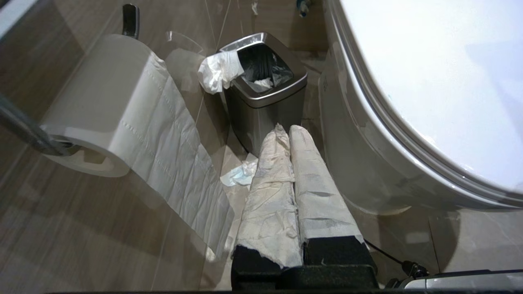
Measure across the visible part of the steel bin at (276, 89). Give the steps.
True span ≈ 21.7 cm
Opposite edges: (226, 100), (307, 84)
Apparent span = √((307 − 226)² + (100 − 84)²) = 83 px
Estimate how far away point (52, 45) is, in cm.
22.6
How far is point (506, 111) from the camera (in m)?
0.368
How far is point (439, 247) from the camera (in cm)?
67.2
